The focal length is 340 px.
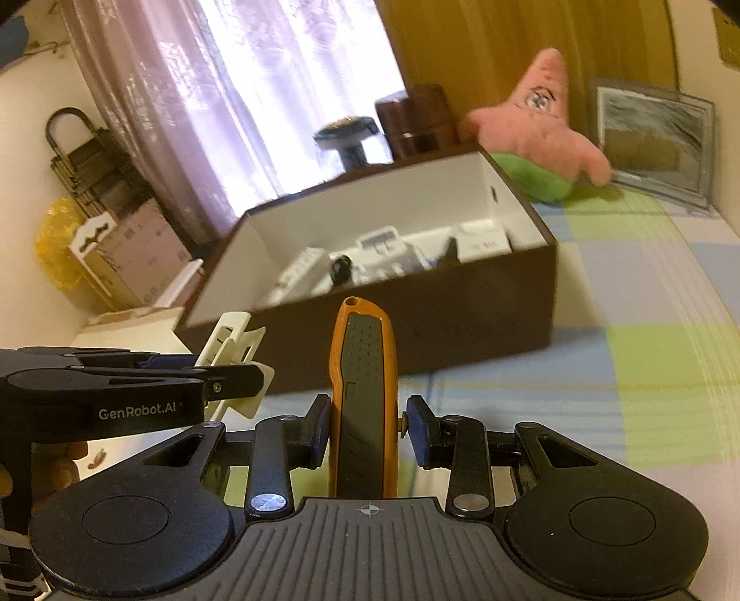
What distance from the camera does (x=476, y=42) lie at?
1.281 feet

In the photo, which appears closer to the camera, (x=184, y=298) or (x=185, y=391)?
(x=185, y=391)

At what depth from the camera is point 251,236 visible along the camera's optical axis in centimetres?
47.3

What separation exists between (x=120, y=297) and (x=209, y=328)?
5.135 ft

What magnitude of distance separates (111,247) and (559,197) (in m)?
1.662

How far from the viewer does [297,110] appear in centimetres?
132.7

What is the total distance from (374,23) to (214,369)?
146.5cm

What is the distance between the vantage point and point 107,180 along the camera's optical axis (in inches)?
61.34

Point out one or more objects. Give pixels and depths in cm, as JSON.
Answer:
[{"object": "clip", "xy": [234, 347], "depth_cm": 20.8}, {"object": "box", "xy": [463, 324], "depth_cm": 27.4}, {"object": "checked cloth", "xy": [648, 370], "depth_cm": 23.5}, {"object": "pink star plush", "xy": [541, 130], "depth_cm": 37.5}]

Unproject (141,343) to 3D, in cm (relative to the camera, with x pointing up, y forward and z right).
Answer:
(-8.7, 111.1, -86.6)

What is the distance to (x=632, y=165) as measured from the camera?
390 mm

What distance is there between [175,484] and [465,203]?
0.472 m

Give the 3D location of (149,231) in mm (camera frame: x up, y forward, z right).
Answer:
(439, 1410, -1077)

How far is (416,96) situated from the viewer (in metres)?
0.407

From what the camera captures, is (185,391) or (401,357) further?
(401,357)

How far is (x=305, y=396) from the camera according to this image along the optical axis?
0.349m

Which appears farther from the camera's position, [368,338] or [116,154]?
[116,154]

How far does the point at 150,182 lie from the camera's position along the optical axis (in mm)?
1755
